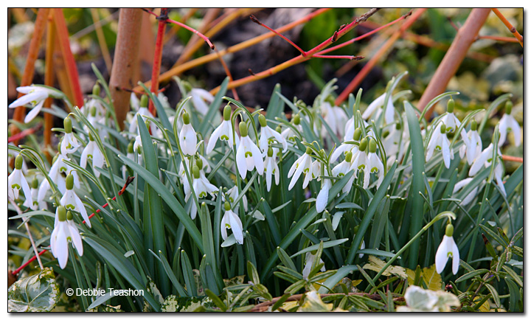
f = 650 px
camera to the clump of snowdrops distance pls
368 millimetres.

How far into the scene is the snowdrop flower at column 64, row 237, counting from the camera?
289 millimetres.

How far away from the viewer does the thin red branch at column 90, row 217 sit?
339 millimetres.

